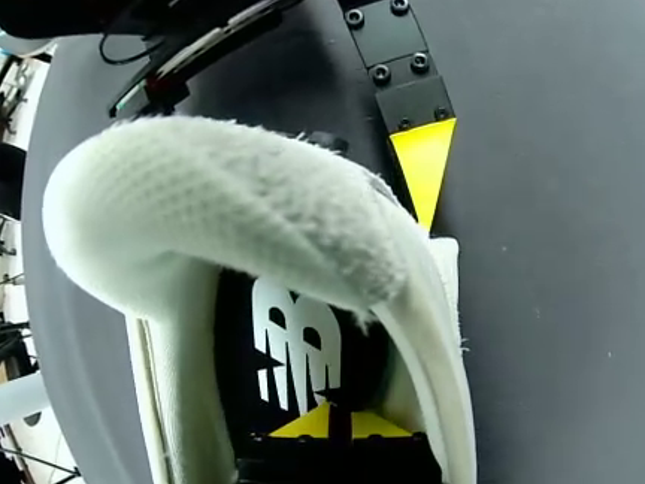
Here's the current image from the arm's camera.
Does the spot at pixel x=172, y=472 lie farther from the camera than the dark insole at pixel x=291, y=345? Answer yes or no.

no

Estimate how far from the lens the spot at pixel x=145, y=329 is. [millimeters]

62

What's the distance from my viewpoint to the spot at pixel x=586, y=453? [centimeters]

8.9

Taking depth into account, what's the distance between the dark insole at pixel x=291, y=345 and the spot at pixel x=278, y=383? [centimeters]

1.7

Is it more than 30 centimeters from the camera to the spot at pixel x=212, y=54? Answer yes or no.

no

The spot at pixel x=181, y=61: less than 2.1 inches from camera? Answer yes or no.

no

